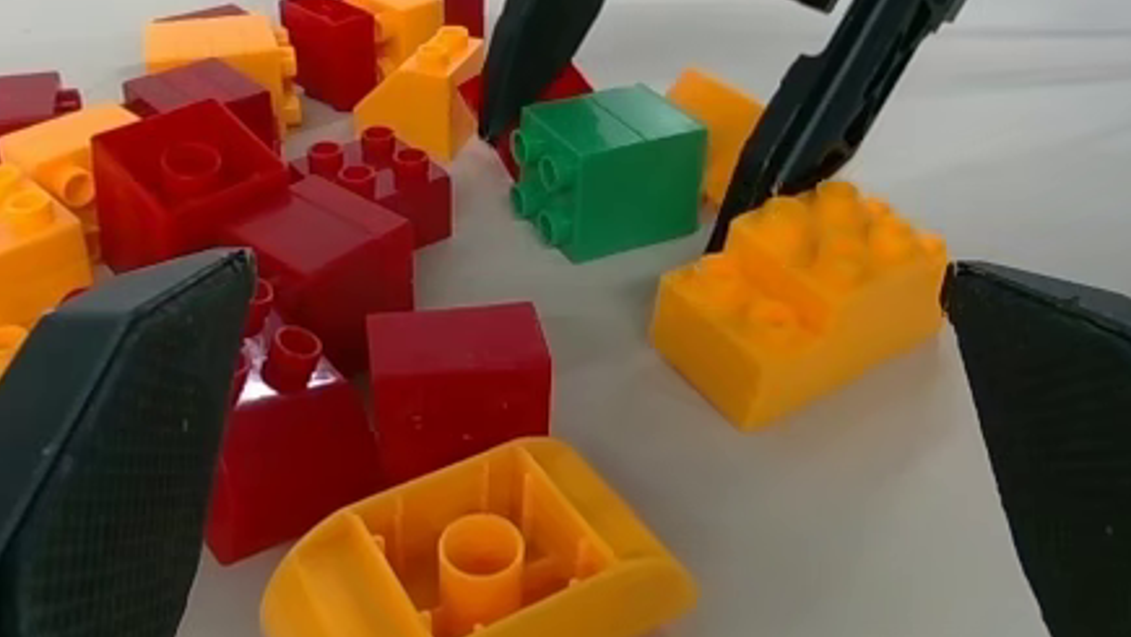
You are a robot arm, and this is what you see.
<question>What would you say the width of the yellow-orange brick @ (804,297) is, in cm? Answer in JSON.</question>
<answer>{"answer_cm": 4.2}</answer>
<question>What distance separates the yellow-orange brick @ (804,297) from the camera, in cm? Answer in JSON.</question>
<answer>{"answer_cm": 20.8}</answer>
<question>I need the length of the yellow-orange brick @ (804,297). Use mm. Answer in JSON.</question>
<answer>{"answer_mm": 62}</answer>
